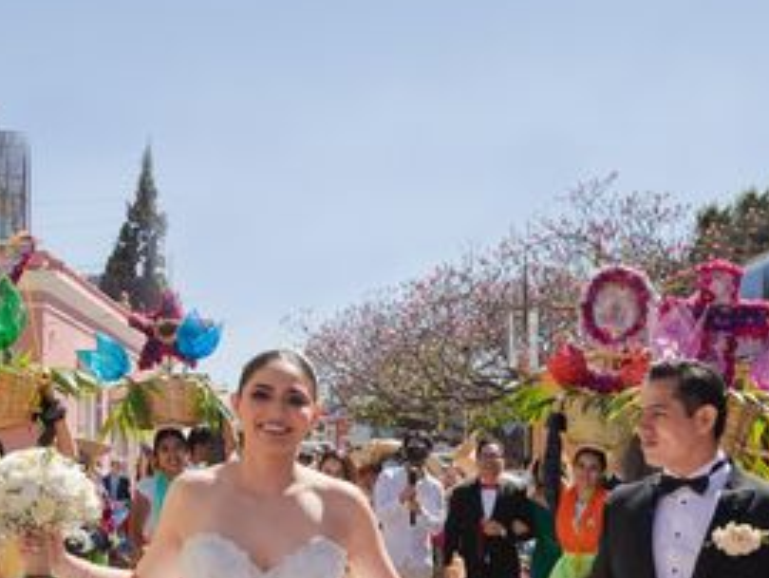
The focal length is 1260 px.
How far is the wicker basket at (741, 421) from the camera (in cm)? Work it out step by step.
Endpoints: (746, 391), (736, 460)
Real size ≈ 33.9 cm
Size in pixels = √((746 - 736)² + (460 - 391)²) = 70 px
Depth = focal length × real size / size in pixels = 1260 × 33.9 / 70 = 610.2 cm
